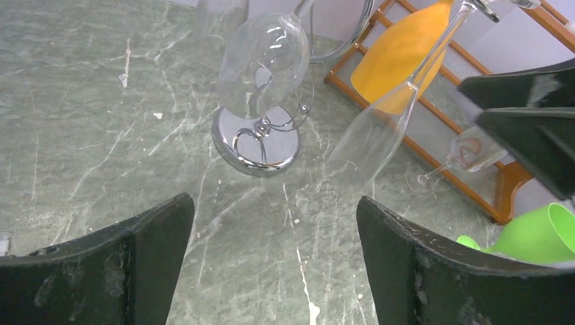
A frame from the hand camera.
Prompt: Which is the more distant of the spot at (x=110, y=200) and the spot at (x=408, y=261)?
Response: the spot at (x=110, y=200)

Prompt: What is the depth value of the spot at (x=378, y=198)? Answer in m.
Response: approximately 0.527 m

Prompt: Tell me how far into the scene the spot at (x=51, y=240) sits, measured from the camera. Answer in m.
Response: approximately 0.311 m

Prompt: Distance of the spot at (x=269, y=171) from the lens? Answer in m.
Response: approximately 0.453 m

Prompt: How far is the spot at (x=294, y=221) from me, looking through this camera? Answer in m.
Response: approximately 0.438 m

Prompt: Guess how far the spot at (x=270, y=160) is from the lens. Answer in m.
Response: approximately 0.454 m

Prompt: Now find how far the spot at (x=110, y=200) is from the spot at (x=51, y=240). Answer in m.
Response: approximately 0.068 m

